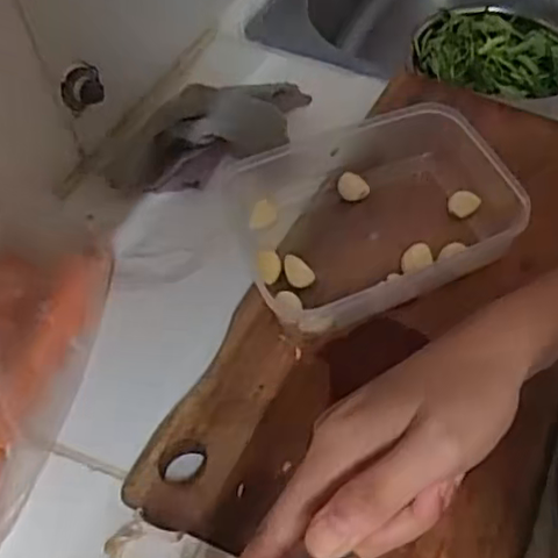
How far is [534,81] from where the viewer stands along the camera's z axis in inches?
29.66

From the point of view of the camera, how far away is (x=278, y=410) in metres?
0.448

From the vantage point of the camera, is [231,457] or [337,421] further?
[231,457]

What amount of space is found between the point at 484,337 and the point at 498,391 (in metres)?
0.026

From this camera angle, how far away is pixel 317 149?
0.523 m

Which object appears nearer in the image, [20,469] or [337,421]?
[337,421]

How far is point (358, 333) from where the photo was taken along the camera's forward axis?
0.468 metres

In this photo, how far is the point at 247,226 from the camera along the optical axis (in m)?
0.526

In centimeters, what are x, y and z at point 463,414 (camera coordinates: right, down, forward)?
(7.1, 5.2, 26.0)

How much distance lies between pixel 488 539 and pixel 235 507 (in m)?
0.144

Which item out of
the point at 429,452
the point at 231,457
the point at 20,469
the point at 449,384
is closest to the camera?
the point at 429,452

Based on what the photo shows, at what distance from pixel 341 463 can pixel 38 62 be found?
407mm

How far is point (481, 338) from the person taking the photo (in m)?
0.290

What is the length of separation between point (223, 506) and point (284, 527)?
0.153m

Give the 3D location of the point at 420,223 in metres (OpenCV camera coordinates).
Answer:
(0.111, -0.043, 0.527)

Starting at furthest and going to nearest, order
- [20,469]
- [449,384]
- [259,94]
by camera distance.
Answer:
[259,94] → [20,469] → [449,384]

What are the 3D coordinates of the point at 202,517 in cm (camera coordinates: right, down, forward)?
(-3.8, 13.3, 41.9)

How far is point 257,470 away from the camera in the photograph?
424 mm

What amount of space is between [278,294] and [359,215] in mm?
95

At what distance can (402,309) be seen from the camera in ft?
1.553

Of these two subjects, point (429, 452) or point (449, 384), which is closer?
point (429, 452)

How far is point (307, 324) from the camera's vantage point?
1.540 feet

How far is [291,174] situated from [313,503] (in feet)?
0.995
